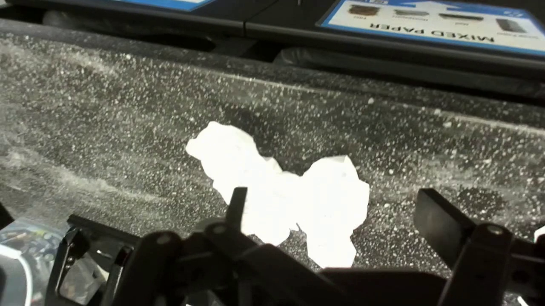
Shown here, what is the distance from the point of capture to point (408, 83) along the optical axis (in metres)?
0.397

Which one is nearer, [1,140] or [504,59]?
[504,59]

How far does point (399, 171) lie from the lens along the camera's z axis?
258 mm

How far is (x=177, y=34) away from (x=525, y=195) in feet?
1.516

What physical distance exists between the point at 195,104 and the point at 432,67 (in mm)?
279

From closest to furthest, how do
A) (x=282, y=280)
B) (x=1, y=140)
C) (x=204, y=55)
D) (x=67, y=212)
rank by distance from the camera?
1. (x=282, y=280)
2. (x=204, y=55)
3. (x=1, y=140)
4. (x=67, y=212)

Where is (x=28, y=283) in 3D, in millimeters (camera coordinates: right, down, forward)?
(-420, 221, 534)

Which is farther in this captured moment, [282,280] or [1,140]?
[1,140]

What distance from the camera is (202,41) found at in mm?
465

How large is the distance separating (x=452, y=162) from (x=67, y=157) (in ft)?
1.516

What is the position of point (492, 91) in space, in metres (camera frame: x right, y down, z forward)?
(0.262, -0.076, 0.375)

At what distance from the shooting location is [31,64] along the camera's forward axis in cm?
33.9

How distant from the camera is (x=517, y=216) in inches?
9.66

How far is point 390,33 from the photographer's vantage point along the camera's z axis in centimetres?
39.0

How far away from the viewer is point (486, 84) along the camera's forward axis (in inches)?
14.41

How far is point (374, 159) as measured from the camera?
0.853ft

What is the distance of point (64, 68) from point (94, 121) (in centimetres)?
6.4

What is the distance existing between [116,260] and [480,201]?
0.483 m

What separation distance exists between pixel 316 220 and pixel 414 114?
12.3cm

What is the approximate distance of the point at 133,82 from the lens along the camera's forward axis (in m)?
0.303

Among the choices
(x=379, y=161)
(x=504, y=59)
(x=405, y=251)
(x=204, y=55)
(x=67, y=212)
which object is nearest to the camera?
(x=379, y=161)

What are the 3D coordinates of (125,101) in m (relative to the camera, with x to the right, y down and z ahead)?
(-0.153, -0.055, 0.322)

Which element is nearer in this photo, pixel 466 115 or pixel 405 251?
pixel 466 115
